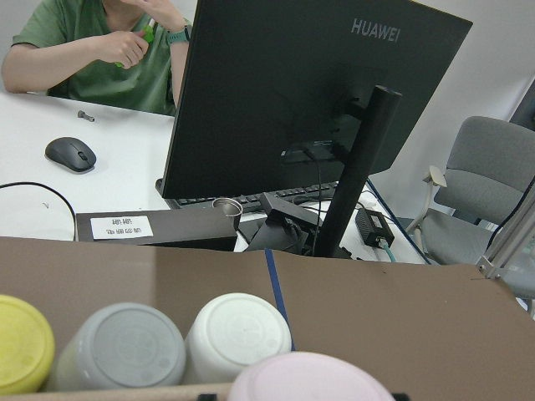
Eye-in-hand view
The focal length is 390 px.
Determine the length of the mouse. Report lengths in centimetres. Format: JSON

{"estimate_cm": 9.6}

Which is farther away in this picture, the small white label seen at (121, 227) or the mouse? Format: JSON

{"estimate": "mouse"}

